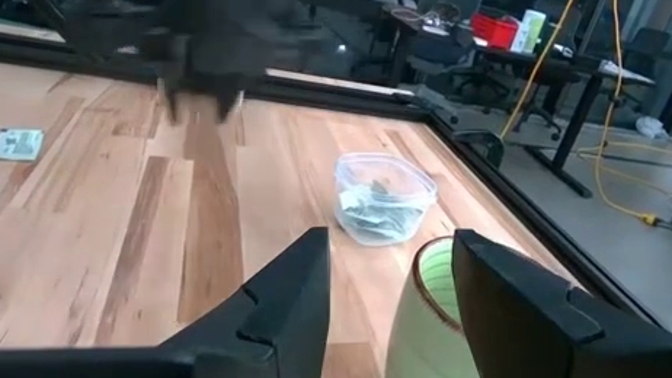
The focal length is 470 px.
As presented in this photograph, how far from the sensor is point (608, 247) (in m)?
2.49

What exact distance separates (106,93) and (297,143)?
0.24 metres

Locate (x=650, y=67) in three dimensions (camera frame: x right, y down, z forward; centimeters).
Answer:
(304.7, -117.4, 435.4)

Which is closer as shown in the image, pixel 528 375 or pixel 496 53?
pixel 528 375

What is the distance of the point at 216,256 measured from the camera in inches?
14.23

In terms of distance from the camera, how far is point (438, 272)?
0.26 m

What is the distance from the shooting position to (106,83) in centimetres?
62.0

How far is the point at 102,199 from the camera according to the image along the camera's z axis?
39.3cm

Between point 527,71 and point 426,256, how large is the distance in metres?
2.91

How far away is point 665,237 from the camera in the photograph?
2.78 metres

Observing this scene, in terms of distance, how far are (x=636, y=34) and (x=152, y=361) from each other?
5.24 meters

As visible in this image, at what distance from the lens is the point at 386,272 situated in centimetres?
39.1

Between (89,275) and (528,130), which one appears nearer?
(89,275)

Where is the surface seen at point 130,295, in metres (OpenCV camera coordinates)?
(-0.131, 0.068, 0.308)

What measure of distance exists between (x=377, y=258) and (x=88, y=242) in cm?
22.2

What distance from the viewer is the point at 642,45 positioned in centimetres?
425.4

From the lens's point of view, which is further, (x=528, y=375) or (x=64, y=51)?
(x=64, y=51)
